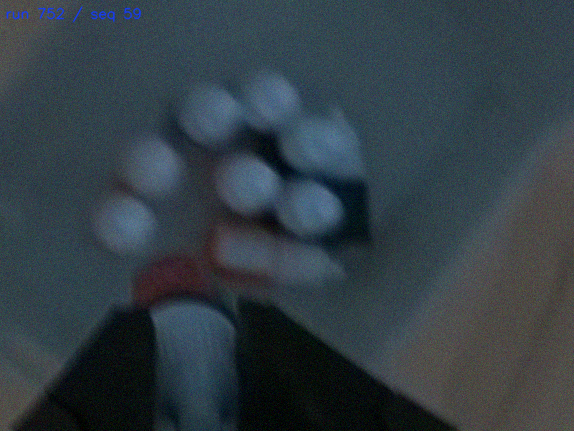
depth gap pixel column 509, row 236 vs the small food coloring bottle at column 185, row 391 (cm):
21.0
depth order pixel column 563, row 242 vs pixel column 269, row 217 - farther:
pixel column 563, row 242
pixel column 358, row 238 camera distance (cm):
27.3
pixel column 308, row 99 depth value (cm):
28.2
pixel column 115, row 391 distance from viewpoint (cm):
7.4
